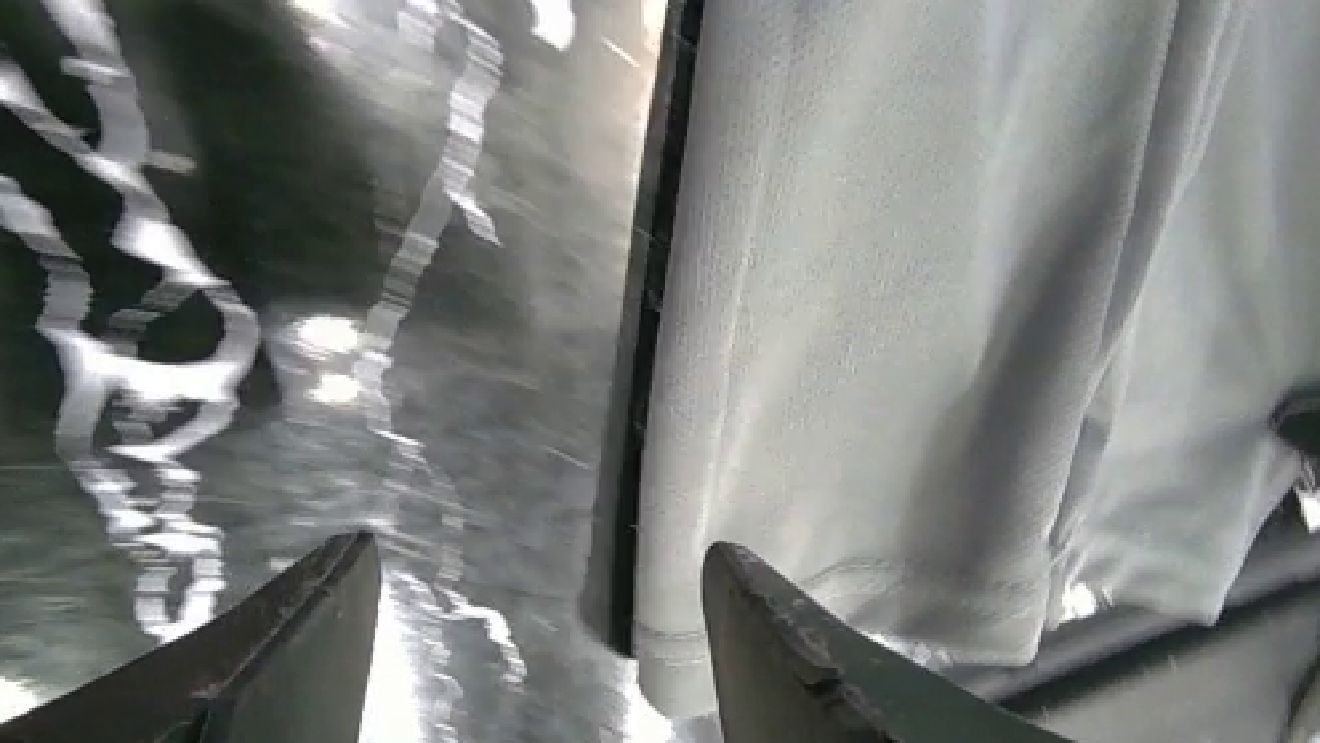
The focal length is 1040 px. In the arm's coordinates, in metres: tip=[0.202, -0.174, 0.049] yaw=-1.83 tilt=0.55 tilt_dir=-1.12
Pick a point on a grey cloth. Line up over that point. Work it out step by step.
Grey cloth: pixel (1041, 166)
Where the gripper would land: (442, 432)
Gap right in the image ≈ 0.130 m
Gap up in the image ≈ 0.033 m
Image right, in the arm's axes = (cos(yaw), sin(yaw)) = (cos(-1.83), sin(-1.83)) = (-0.256, -0.967)
Image up, in the arm's axes = (-sin(yaw), cos(yaw)) = (0.967, -0.256)
Move = gap right × image right + gap up × image up = 0.130 × (-0.256, -0.967) + 0.033 × (0.967, -0.256) = (-0.001, -0.134) m
Target = tip + move = (0.202, -0.174) + (-0.001, -0.134) = (0.201, -0.308) m
Distance to move = √((-0.001)² + (-0.134)²) = 0.134 m
Lined up already (within 0.02 m)? 0.134 ≥ 0.02, so no
